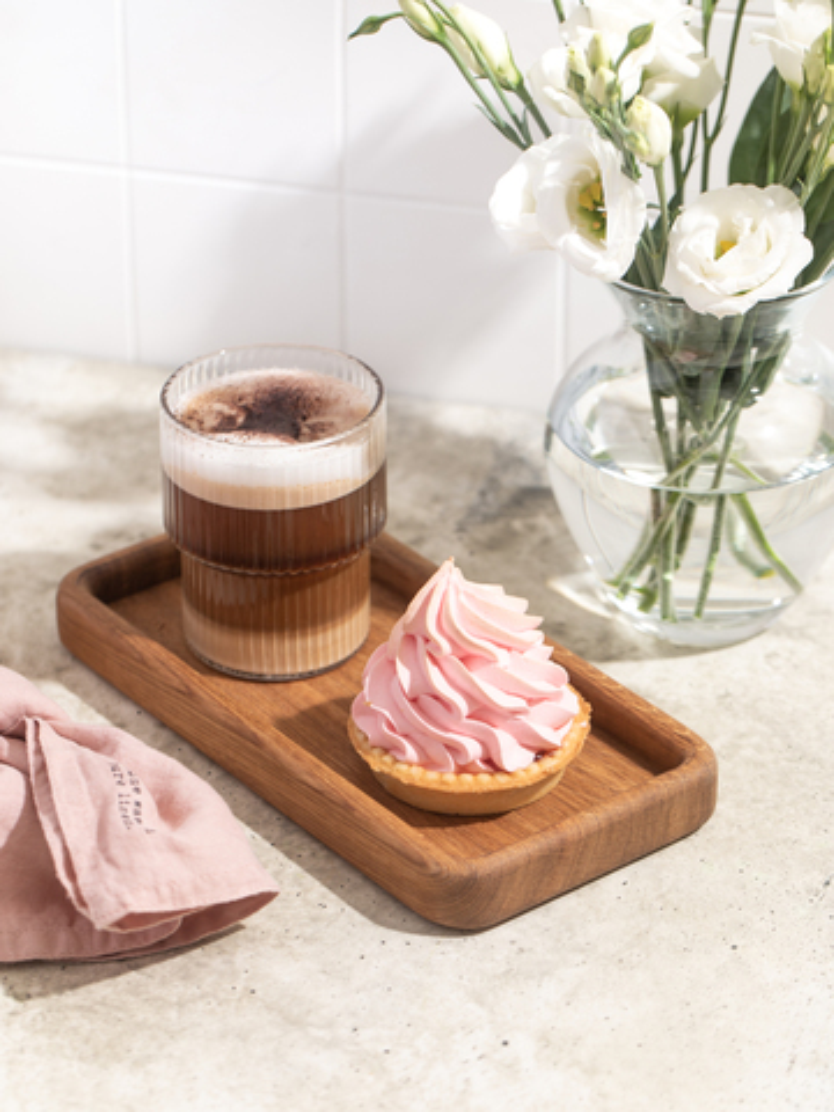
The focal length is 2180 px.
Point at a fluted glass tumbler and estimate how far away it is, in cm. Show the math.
Location: (274, 506)
Edges: (272, 346), (276, 679)
Size in the image = sqrt((276 - 272)^2 + (679 - 346)^2) = 333 px
True size: about 11.9 cm
Depth = focal length * true size / size in the image = 2180 * 11.9 / 333 = 77.9 cm
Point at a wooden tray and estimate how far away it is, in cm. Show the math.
Location: (337, 786)
Edges: (59, 628), (670, 842)
Size in the image = sqrt((670 - 59)^2 + (842 - 628)^2) = 647 px
True size: about 22.0 cm
Depth = focal length * true size / size in the image = 2180 * 22.0 / 647 = 74.1 cm
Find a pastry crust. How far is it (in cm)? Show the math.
Location: (473, 784)
Edges: (381, 781), (566, 767)
Size in the image = sqrt((566 - 381)^2 + (781 - 767)^2) = 186 px
True size: about 6.1 cm
Depth = focal length * true size / size in the image = 2180 * 6.1 / 186 = 71.5 cm
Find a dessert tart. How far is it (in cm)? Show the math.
Location: (466, 703)
Edges: (432, 578), (496, 811)
Size in the image = sqrt((496 - 432)^2 + (811 - 578)^2) = 242 px
True size: about 8.0 cm
Depth = focal length * true size / size in the image = 2180 * 8.0 / 242 = 72.1 cm
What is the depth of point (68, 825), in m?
0.678
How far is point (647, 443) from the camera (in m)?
0.812
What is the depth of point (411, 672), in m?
0.720
